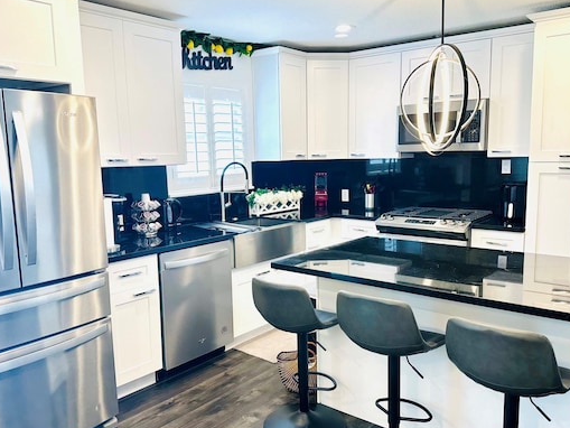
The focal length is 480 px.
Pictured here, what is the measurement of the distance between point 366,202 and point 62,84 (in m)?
3.07

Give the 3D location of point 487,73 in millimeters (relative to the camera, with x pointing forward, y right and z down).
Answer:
(4005, 1688, -1169)

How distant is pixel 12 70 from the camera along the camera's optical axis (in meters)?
2.48

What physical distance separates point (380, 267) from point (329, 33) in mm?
2438

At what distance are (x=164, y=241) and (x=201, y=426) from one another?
1229 millimetres

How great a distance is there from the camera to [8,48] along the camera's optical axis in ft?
8.11

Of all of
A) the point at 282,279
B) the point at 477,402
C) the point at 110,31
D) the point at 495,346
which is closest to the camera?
the point at 495,346

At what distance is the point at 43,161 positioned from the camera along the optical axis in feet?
7.86

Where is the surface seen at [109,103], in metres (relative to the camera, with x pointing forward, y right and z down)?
(3.21, -1.15, -0.72)

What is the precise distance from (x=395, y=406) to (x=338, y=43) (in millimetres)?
3373

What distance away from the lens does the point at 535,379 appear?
5.64ft

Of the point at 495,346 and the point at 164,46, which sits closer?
the point at 495,346

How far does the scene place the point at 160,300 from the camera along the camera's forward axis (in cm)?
322

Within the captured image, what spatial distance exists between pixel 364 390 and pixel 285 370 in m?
0.71

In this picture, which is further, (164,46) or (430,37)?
(430,37)

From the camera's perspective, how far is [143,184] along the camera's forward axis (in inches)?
148

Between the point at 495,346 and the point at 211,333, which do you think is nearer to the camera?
the point at 495,346

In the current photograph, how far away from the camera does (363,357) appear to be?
271 centimetres

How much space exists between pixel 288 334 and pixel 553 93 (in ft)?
9.11

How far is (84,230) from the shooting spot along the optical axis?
2582 mm

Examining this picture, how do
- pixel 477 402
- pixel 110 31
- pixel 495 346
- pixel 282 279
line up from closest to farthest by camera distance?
pixel 495 346, pixel 477 402, pixel 110 31, pixel 282 279

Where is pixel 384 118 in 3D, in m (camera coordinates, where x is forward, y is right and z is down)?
(4.63, 0.96, -0.92)

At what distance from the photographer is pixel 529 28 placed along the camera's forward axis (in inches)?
147
